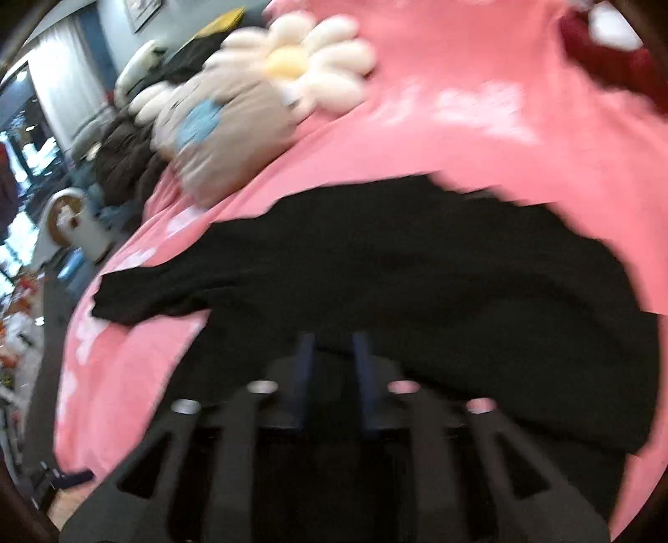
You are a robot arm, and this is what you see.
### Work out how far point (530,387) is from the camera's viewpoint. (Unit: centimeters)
10.6

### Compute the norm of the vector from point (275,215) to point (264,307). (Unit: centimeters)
11.7

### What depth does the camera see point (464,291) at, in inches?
6.2

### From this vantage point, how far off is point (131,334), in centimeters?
25.3

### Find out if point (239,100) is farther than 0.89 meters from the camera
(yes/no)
No.

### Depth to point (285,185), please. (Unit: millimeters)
346

